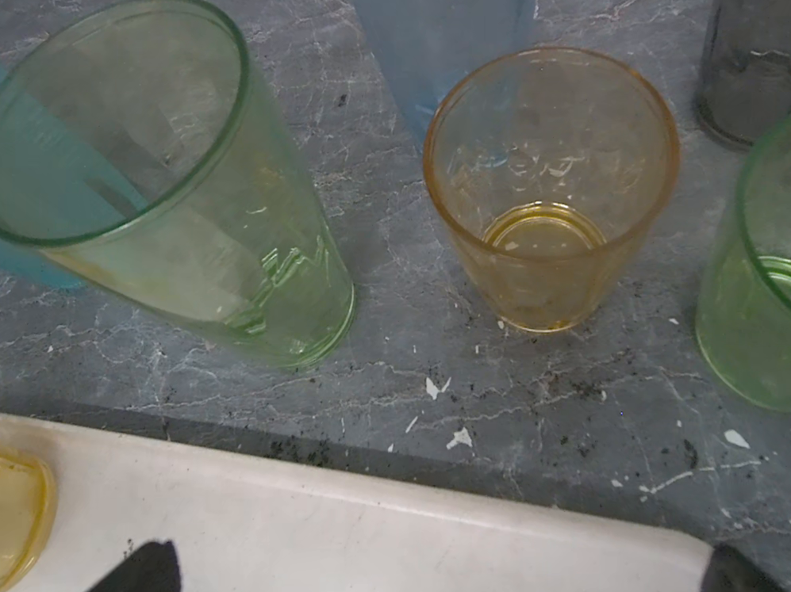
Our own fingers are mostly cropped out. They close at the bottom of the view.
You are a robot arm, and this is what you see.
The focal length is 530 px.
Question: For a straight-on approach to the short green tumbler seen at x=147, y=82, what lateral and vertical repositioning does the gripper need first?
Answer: left by 100 mm and up by 59 mm

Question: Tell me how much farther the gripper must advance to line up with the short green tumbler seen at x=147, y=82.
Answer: 121 mm

